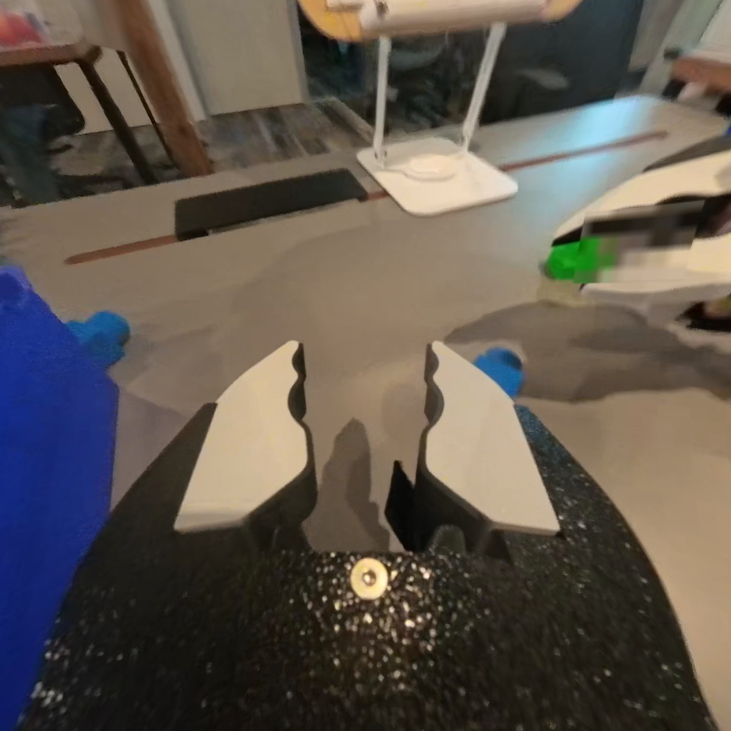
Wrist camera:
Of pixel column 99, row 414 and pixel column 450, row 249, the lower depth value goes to pixel column 99, row 414.
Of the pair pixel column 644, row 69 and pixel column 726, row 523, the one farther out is pixel column 644, row 69.
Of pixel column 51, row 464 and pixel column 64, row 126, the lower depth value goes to pixel column 51, row 464.
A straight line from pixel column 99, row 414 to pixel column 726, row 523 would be 391mm long.
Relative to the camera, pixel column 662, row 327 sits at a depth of 267mm.
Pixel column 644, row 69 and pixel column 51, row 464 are 4929mm apart.
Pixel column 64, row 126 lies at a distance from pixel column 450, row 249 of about 2283mm.
